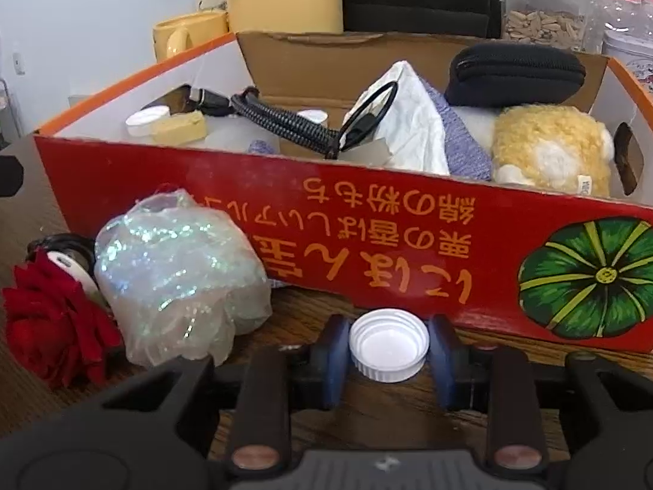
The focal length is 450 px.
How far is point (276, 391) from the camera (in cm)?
7.5
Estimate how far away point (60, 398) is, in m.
0.139
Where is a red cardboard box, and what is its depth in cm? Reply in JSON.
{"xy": [448, 243], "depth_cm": 15.1}
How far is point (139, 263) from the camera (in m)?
0.135
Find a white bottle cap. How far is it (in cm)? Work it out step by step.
Position in the image: (389, 344)
Opposite edges: (388, 308), (388, 383)
Apparent size = 383 − 308 = 75 px
True size ≈ 2.3 cm
Depth = focal length × true size ÷ apparent size = 450 × 2.3 ÷ 75 = 13.8 cm
